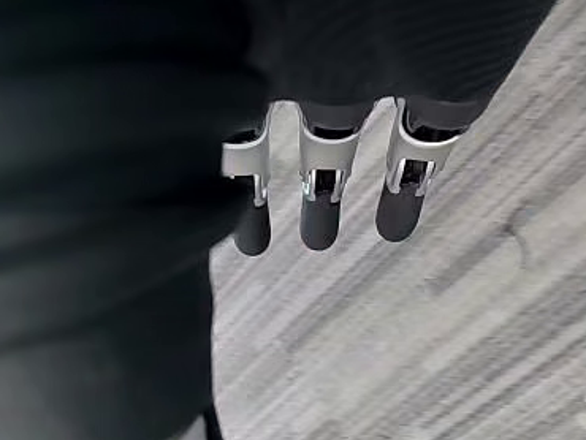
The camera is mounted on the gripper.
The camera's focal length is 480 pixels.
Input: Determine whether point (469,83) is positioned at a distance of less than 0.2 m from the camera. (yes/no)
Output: yes
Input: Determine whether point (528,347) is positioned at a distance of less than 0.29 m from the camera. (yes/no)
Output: no
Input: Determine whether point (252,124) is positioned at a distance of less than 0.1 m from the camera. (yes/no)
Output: yes
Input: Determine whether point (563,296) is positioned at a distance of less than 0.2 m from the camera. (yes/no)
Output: no
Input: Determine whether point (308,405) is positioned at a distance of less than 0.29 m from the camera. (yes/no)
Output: no
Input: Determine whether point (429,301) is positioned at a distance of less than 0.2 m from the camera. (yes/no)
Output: no
